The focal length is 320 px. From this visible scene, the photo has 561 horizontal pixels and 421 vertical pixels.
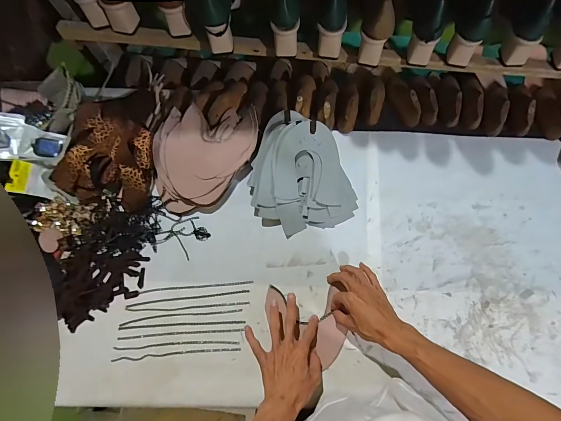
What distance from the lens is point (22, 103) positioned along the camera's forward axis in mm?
787

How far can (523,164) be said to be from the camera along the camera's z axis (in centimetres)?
68.1

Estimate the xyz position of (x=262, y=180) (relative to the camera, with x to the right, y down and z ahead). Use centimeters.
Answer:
(-3.3, -6.1, 67.8)

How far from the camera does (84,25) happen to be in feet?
2.513

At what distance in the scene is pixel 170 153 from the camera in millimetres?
712

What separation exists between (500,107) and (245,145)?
568mm

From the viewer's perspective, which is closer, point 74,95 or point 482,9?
point 482,9

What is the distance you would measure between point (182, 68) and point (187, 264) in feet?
1.843

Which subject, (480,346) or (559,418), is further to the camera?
(480,346)

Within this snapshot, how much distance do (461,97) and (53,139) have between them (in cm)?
90.2

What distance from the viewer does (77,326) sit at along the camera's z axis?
655 mm

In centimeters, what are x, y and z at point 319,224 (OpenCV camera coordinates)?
(8.5, 3.0, 67.7)

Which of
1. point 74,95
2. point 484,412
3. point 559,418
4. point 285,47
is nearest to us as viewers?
point 559,418

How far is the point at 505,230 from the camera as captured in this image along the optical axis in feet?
2.091

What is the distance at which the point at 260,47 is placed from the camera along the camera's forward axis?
718 millimetres

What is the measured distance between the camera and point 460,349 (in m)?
0.571

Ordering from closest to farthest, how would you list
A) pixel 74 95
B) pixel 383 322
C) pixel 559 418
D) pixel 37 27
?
pixel 559 418
pixel 383 322
pixel 74 95
pixel 37 27

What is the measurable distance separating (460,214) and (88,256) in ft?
2.543

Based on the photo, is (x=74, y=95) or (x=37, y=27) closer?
(x=74, y=95)

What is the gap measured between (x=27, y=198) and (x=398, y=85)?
83.0cm

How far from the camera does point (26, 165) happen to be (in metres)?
0.714

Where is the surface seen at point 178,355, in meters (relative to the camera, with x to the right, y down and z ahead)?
(-0.189, 0.275, 0.617)

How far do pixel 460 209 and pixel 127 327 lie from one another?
715 mm
